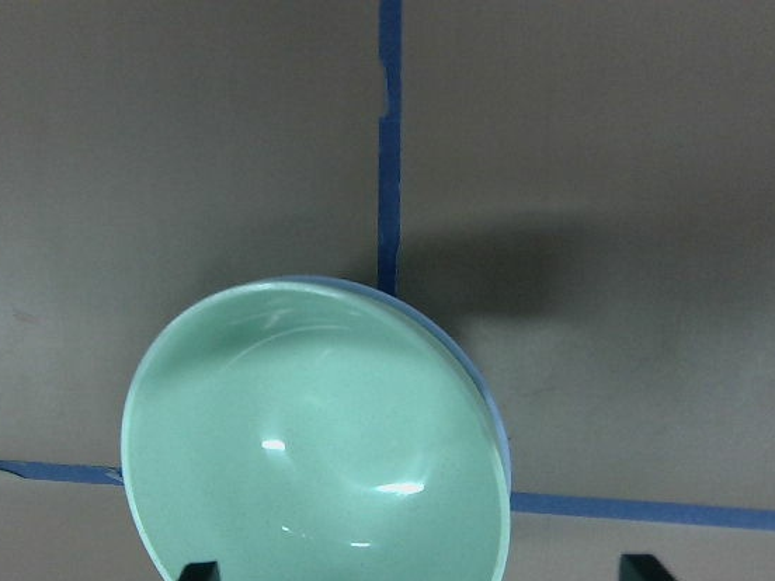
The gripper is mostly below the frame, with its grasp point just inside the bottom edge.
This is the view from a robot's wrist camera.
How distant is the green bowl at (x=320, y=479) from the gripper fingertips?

From the end effector fingertips to the green bowl at (x=320, y=479) it is 14.6 cm.

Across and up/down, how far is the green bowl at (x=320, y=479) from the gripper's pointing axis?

Aligning the claw with the green bowl at (x=320, y=479) in gripper coordinates takes 3.3 cm left and 2.3 cm down.

